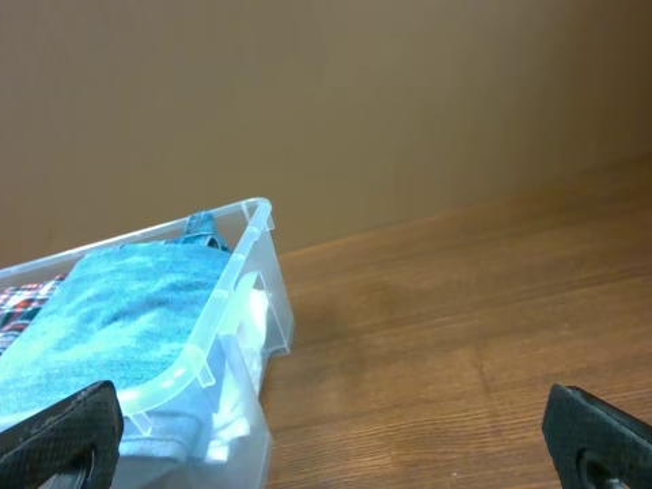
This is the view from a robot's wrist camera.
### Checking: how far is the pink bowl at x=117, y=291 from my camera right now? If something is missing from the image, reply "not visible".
not visible

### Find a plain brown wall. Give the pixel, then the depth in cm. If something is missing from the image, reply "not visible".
x=319, y=94, 54.6 centimeters

